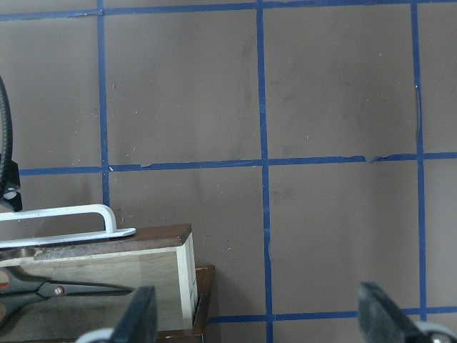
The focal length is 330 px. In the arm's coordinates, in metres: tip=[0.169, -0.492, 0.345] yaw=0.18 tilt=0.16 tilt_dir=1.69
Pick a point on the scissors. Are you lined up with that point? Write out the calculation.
Scissors: at (21, 289)
Where the gripper would land: (238, 222)
Gap right in the image ≈ -0.216 m
Gap up in the image ≈ -0.043 m
Image right, in the arm's axes = (cos(yaw), sin(yaw)) = (cos(0.18), sin(0.18)) = (0.984, 0.179)
Image up, in the arm's axes = (-sin(yaw), cos(yaw)) = (-0.179, 0.984)
Move = gap right × image right + gap up × image up = -0.216 × (0.984, 0.179) + (-0.043) × (-0.179, 0.984) = (-0.205, -0.081) m
Goal = tip + move = (0.169, -0.492) + (-0.205, -0.081) = (-0.036, -0.573) m
Distance to move = √((-0.205)² + (-0.081)²) = 0.220 m
Lined up (within 0.02 m)? 0.220 ≥ 0.02, so no
